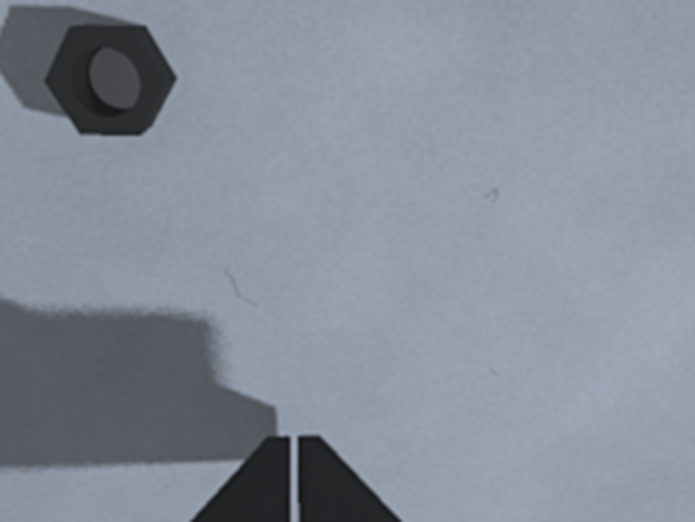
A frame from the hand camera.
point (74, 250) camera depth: 85 millimeters.
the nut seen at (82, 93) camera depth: 72 millimeters.
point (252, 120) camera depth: 80 millimeters.
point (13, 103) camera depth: 76 millimeters.
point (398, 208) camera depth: 86 millimeters.
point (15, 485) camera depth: 101 millimeters.
